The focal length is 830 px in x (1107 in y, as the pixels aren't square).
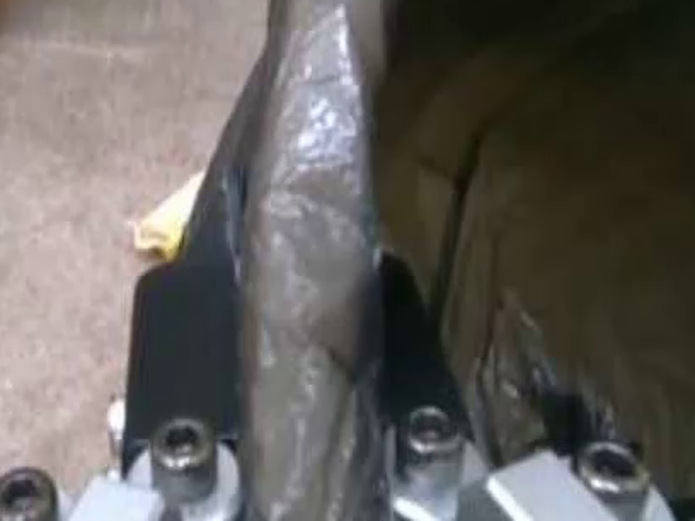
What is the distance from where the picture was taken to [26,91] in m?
0.898

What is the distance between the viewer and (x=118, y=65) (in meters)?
0.960

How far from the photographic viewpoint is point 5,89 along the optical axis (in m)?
0.891

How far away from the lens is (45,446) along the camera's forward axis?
2.042ft

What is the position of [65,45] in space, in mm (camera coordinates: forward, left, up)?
(965, 342, 196)

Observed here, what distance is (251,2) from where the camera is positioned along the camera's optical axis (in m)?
1.099

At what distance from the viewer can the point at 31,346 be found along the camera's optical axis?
683 millimetres

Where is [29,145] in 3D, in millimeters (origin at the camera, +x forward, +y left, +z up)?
(840, 337, 91)

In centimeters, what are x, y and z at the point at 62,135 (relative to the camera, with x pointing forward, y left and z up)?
(86.3, 30.9, 10.1)

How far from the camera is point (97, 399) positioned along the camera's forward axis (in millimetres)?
660

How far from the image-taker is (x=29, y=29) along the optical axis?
3.186 ft

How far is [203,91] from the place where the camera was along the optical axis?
0.959 m
